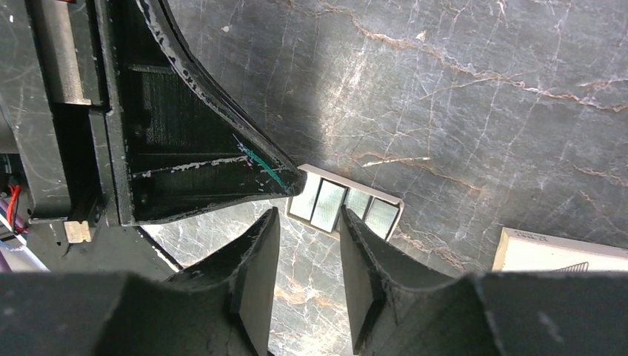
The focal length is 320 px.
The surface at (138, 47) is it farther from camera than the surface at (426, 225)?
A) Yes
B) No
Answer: B) No
